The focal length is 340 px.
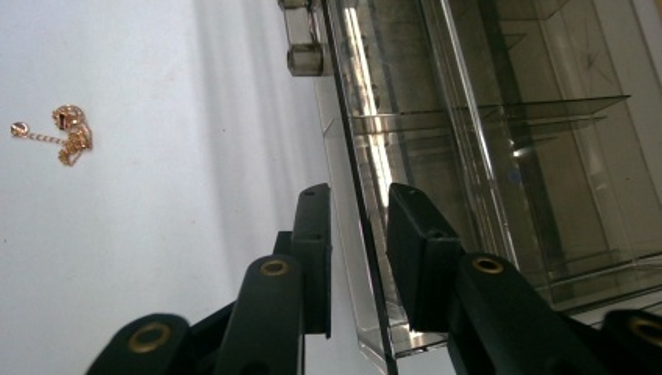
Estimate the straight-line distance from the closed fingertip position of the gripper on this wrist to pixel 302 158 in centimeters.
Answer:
9.4

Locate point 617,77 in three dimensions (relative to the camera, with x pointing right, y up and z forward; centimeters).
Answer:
(15.7, 6.0, 18.4)

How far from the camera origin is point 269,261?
0.230 feet

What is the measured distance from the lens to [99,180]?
17.5cm

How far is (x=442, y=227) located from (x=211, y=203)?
0.460 ft

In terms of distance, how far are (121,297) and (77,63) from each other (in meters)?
0.128

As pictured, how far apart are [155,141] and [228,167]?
0.041 m

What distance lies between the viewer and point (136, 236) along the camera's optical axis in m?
0.174

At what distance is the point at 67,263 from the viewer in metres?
0.165

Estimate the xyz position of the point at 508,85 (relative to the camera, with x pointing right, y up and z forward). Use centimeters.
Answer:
(10.6, 6.1, 20.1)

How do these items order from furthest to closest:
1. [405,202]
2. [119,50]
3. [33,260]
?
[119,50], [33,260], [405,202]

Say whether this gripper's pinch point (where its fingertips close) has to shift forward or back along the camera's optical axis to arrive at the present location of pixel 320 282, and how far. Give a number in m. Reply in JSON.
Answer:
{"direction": "back", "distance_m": 0.039}

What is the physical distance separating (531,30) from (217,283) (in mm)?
237

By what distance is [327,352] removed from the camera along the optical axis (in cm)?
18.2

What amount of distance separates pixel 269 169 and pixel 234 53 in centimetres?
7.4

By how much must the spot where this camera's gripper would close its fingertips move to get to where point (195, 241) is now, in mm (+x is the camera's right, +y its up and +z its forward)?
(-80, -22, 67)

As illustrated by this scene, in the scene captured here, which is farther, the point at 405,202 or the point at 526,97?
the point at 526,97

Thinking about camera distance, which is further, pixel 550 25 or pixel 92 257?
pixel 550 25

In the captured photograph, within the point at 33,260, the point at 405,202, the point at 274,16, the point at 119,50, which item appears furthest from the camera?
the point at 274,16

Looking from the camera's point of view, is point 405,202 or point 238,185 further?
point 238,185

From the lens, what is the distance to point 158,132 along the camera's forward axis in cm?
18.6

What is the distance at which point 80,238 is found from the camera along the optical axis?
6.62 inches

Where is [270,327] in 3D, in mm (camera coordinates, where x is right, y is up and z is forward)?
(-9, -22, 53)

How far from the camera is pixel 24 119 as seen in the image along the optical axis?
0.566ft

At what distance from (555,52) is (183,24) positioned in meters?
0.226

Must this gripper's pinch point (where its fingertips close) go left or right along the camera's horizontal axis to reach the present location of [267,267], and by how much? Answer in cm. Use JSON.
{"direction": "left", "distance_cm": 2.2}

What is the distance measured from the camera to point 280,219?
0.625ft
